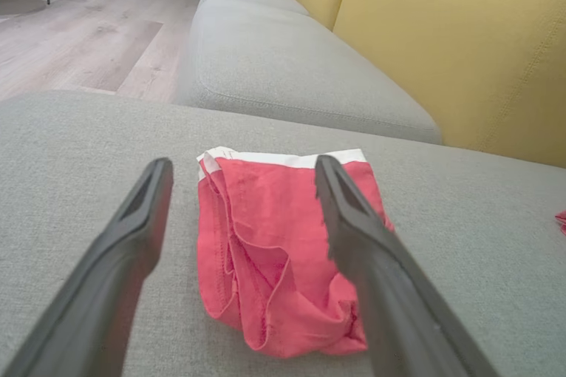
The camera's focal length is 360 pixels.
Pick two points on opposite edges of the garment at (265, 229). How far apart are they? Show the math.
Actual span ≈ 13.9 cm
Endpoints: (250, 153), (291, 356)
Apparent span = √((291 - 250)² + (356 - 153)²) = 207 px
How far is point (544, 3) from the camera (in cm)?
65.1
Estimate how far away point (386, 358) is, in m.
0.061
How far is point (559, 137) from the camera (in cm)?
71.2
